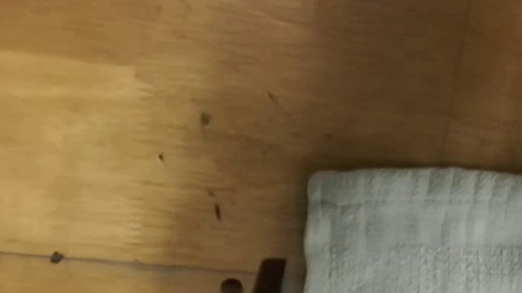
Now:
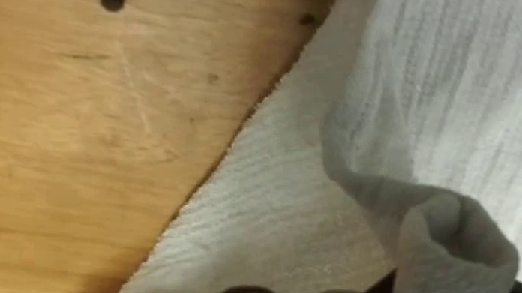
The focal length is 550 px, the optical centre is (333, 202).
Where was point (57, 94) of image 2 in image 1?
out of view
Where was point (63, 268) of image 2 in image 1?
out of view
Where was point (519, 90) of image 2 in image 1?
out of view
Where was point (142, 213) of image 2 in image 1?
out of view
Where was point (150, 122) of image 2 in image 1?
out of view
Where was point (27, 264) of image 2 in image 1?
out of view
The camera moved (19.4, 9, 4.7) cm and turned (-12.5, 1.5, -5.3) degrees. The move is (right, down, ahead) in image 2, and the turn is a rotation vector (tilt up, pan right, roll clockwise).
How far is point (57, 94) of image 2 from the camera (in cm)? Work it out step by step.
Same point in image 1: out of view, so can't triangulate
Estimated depth ~ 22.4 cm
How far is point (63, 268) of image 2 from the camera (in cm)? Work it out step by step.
Same point in image 1: out of view, so can't triangulate
Estimated depth ~ 26.1 cm
